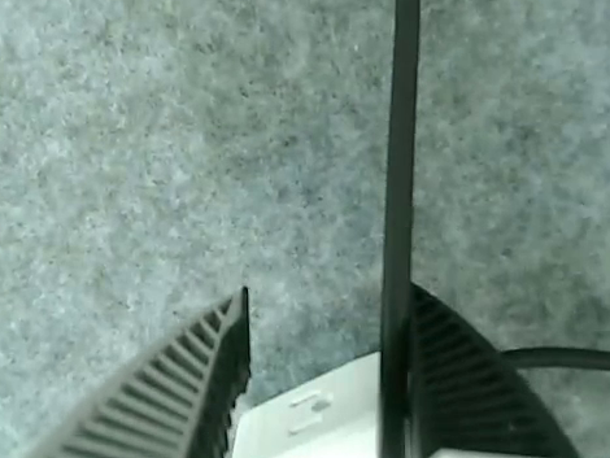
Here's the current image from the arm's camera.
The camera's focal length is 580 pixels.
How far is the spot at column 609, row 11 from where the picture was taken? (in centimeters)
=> 12.8 centimetres
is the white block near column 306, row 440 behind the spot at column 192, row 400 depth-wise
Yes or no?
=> Yes
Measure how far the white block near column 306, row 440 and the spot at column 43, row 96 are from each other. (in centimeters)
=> 10.3 centimetres
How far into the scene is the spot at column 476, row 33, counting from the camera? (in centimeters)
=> 13.2 centimetres
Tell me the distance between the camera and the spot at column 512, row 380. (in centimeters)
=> 9.7 centimetres
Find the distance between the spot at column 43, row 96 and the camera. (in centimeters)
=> 14.5 centimetres
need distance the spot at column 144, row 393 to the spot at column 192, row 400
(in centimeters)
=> 0.8 centimetres
